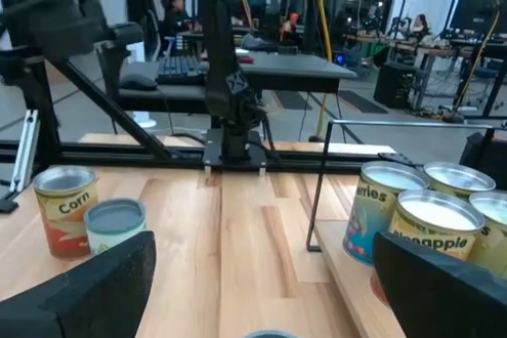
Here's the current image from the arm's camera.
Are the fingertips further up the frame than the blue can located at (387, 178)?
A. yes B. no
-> B. no
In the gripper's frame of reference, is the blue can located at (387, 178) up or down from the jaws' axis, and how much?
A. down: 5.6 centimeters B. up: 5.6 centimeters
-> A. down: 5.6 centimeters
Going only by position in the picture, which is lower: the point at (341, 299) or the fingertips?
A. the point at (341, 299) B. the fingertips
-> A. the point at (341, 299)
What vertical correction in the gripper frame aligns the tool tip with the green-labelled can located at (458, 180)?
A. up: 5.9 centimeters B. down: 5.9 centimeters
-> B. down: 5.9 centimeters
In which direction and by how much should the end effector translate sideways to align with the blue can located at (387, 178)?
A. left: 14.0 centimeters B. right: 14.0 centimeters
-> B. right: 14.0 centimeters
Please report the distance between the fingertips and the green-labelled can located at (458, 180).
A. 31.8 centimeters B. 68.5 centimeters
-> A. 31.8 centimeters
